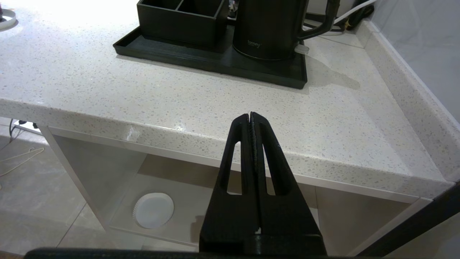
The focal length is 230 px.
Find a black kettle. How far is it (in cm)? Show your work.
Location: (268, 33)
Opposite edges: (234, 30), (329, 30)
Size in pixels = 329 − 234 = 95 px
Actual size ≈ 17.9 cm
Distance from the camera = focal length × actual size / size in pixels = 230 × 17.9 / 95 = 43.3 cm
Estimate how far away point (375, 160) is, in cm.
30.3
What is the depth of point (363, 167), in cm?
29.4
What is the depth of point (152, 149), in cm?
32.0
